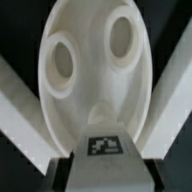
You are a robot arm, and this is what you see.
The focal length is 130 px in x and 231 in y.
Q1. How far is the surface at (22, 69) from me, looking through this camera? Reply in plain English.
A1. 14.9 cm, roughly.

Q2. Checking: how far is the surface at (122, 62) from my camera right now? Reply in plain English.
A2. Somewhere near 12.9 cm.

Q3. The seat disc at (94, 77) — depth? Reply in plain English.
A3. Depth: 14.2 cm.

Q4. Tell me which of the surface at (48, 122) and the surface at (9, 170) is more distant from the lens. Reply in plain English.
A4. The surface at (9, 170) lies farther out.

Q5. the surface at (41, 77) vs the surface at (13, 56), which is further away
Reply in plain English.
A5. The surface at (13, 56), it's more distant.

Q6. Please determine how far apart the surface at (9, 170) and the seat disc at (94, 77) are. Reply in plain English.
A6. It comes to 13.1 cm.

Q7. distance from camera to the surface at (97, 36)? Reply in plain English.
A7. It's 13.4 cm away.

